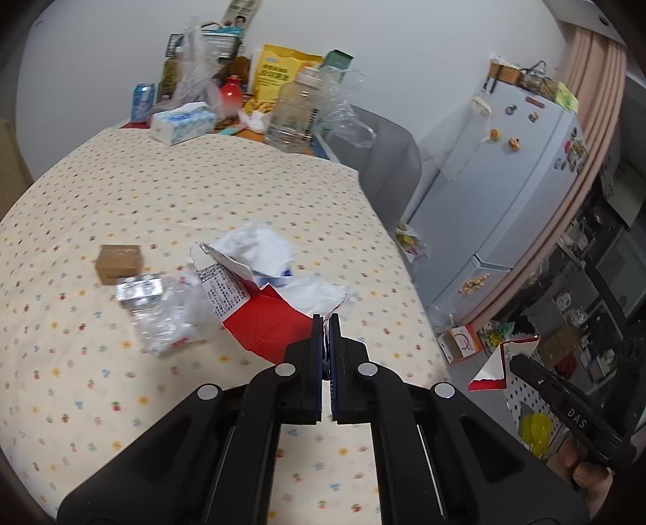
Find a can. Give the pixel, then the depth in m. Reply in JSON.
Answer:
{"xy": [143, 101], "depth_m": 0.429}

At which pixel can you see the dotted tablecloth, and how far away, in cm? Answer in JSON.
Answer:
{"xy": [202, 194], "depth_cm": 33.6}

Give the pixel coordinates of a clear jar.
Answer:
(295, 109)

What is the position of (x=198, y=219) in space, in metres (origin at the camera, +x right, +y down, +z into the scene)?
(-0.162, -0.051, 0.292)

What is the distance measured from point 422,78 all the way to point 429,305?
1161mm

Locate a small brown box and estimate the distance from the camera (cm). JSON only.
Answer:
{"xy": [119, 265], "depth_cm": 17.3}

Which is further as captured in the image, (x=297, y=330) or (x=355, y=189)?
(x=355, y=189)

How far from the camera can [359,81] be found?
56.4 centimetres

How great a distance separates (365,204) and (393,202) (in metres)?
0.62

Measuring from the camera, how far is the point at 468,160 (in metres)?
0.98

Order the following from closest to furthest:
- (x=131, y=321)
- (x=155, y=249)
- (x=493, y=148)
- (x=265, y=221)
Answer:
1. (x=131, y=321)
2. (x=155, y=249)
3. (x=265, y=221)
4. (x=493, y=148)

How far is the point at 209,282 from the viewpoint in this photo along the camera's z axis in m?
0.13

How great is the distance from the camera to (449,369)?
1.21 meters

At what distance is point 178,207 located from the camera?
29.6 cm

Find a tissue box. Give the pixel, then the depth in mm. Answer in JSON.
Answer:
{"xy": [182, 121], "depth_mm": 401}

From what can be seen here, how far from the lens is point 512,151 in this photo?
791mm

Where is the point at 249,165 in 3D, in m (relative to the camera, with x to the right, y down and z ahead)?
(-0.146, -0.187, 0.458)

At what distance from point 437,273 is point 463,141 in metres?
0.72

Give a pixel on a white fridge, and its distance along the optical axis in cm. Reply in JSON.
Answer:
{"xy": [509, 178], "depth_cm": 82.4}

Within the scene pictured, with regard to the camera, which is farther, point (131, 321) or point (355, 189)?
point (355, 189)

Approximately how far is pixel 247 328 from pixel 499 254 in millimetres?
1230

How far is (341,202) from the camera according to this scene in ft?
1.57

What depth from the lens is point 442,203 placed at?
1.20 meters
